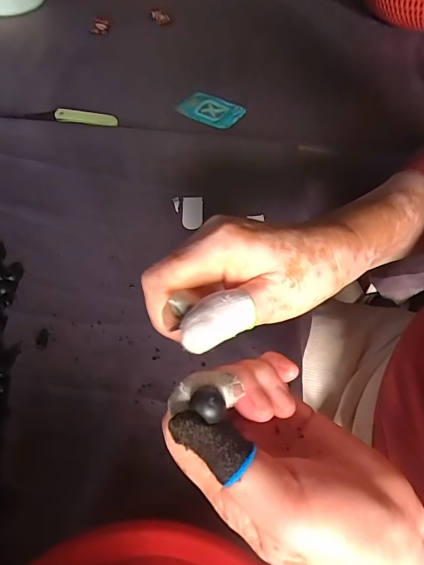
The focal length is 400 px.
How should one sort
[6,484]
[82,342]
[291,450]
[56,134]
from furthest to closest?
1. [56,134]
2. [82,342]
3. [6,484]
4. [291,450]

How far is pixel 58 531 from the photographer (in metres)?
0.286

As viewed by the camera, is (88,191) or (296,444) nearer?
(296,444)

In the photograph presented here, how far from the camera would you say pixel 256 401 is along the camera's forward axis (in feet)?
0.605

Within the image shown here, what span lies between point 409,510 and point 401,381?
150 mm

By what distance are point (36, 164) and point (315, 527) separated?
1.625ft

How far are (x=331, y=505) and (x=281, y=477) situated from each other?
0.069 feet

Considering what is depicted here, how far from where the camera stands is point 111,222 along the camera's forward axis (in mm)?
450

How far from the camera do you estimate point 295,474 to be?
16.4 centimetres

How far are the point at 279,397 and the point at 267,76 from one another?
0.977m

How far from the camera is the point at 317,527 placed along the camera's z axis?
153 millimetres

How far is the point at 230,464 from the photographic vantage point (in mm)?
163

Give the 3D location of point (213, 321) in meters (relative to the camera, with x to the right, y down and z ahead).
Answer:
(0.001, 0.017, 0.177)

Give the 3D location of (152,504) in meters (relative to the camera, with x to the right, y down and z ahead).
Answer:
(-0.044, 0.164, 0.295)

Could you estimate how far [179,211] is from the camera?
46.7cm

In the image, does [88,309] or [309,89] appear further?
[309,89]

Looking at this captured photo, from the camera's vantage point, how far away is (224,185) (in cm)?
52.8

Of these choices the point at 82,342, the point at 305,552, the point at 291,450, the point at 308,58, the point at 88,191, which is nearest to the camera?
the point at 305,552

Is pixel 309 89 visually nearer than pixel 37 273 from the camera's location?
No

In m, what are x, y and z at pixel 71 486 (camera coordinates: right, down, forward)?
(-0.106, 0.153, 0.301)

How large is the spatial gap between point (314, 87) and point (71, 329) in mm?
1115

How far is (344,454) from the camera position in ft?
0.638

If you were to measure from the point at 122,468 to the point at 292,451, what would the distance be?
0.548 ft
